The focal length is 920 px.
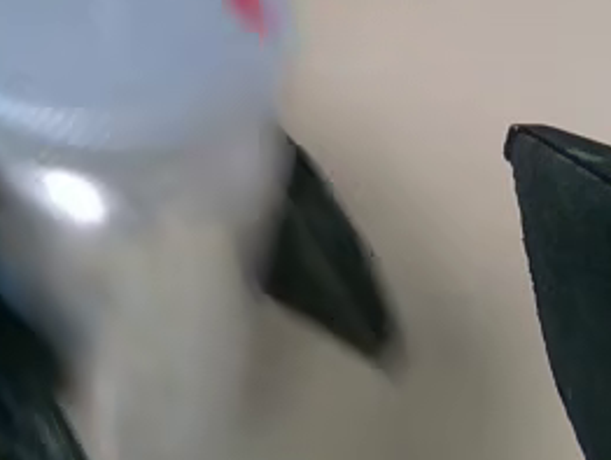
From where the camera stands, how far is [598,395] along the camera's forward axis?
10.6cm

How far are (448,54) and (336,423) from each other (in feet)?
0.576

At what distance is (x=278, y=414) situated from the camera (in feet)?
0.882

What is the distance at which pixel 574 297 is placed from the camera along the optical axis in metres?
0.112

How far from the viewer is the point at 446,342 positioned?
28.7 centimetres

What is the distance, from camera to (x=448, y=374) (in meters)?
0.279

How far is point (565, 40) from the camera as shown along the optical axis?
0.387 meters

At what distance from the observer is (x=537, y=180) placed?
0.401 feet

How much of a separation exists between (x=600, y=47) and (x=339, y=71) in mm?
106

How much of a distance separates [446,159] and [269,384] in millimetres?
112

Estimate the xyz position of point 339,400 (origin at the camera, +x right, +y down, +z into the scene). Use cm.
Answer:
(0.8, 4.7, 27.2)

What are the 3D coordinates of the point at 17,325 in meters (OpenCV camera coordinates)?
(-0.045, 0.015, 0.143)

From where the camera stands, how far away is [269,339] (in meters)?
0.285

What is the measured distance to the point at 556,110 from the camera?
35.8 centimetres

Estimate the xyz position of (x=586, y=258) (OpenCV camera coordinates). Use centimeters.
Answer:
(3.1, 0.3, 10.9)
